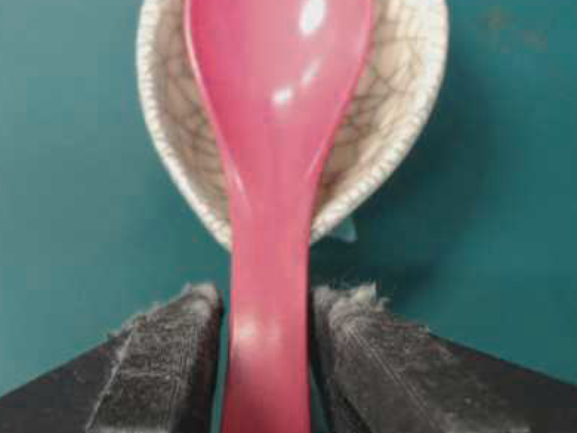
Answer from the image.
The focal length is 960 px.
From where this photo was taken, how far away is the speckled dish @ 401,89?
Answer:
Approx. 19.8 cm.
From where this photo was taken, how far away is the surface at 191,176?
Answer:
Approx. 18.2 cm.
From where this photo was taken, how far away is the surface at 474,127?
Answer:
Approx. 22.2 cm.
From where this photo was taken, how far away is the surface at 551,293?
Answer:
Approx. 20.0 cm.
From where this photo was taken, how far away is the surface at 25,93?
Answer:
Approx. 21.3 cm.
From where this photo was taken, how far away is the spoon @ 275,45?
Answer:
Approx. 19.6 cm.
